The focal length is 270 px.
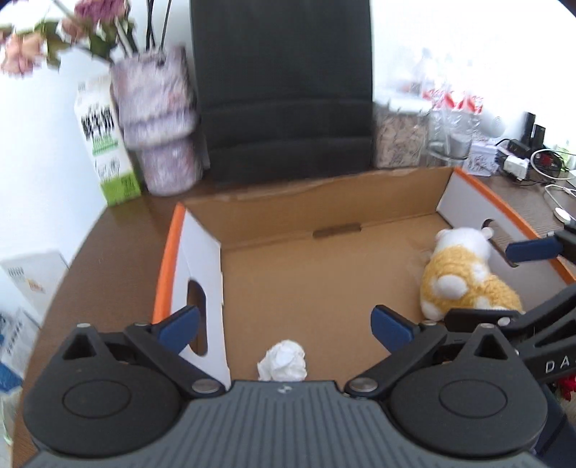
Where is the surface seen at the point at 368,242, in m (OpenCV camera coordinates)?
(0.094, 0.001, 0.296)

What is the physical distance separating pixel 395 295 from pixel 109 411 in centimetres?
24.4

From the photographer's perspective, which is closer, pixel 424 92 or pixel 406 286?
pixel 406 286

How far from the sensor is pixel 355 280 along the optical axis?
0.26 metres

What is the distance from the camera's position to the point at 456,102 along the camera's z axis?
409mm

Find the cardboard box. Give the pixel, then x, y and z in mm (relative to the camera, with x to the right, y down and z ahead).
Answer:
(324, 202), at (42, -42, 287)

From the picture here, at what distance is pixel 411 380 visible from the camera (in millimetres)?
57

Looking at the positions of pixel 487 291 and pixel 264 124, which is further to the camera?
pixel 264 124

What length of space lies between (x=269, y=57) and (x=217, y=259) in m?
0.28

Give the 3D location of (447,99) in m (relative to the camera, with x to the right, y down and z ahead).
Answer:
(0.318, -0.280, 0.405)

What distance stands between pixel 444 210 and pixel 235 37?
36.8 centimetres

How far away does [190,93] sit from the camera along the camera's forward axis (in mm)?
351

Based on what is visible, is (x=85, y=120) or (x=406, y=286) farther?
(x=85, y=120)

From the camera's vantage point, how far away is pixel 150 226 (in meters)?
0.36

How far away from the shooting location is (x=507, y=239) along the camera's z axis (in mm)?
214

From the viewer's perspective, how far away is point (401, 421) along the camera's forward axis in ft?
0.14

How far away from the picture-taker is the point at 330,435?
0.140 ft

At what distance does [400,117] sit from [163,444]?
0.46 m
